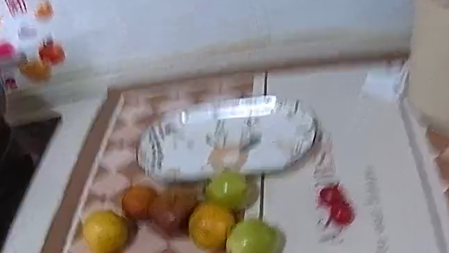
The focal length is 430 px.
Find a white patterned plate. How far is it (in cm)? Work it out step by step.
Pixel: (259, 135)
Endpoints: (136, 148), (316, 128)
Size in pixels = sqrt((316 - 136)^2 + (148 - 128)^2) = 181 px
Actual size ≈ 28.3 cm
Distance = focal length * actual size / size in pixels = 430 * 28.3 / 181 = 67.2 cm
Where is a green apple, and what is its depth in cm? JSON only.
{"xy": [255, 242], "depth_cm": 48.4}
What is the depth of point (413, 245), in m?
0.493
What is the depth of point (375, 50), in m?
0.766
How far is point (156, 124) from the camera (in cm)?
74.3
